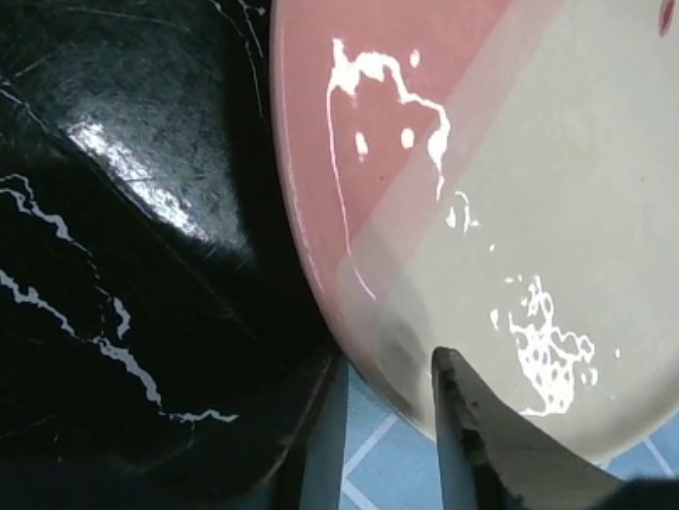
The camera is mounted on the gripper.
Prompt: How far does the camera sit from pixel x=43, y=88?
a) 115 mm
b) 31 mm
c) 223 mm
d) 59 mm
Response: a

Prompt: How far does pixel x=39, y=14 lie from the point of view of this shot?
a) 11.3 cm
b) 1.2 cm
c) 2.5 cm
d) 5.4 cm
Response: a

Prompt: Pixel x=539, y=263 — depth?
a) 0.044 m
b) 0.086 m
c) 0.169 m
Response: c

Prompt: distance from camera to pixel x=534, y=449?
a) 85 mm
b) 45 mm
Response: a

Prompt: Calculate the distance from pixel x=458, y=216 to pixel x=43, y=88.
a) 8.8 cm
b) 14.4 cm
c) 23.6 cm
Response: a

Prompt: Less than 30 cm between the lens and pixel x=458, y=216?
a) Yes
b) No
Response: a

